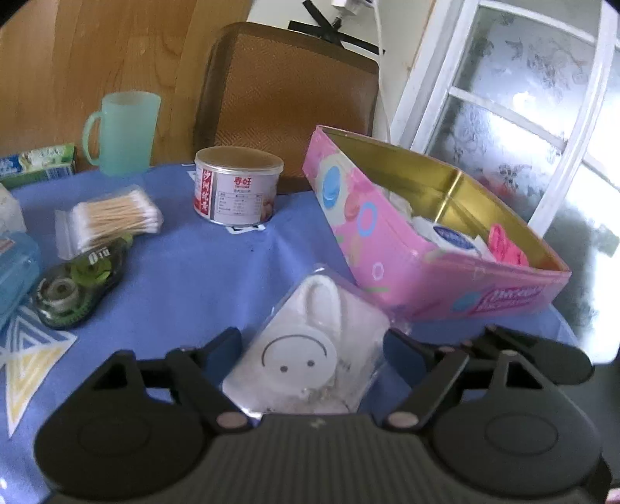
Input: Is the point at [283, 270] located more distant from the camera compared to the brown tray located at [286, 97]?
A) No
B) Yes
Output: A) No
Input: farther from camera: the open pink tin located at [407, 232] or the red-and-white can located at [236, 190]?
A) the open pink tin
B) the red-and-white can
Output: B) the red-and-white can
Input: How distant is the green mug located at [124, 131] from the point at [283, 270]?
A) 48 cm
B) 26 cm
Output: B) 26 cm
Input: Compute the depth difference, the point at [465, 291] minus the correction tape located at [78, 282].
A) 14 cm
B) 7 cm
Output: B) 7 cm
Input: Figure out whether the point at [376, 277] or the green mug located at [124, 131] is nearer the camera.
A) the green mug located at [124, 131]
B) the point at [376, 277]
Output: B) the point at [376, 277]
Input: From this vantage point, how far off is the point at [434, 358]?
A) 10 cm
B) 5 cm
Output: A) 10 cm
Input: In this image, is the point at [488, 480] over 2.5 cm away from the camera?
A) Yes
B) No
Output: A) Yes
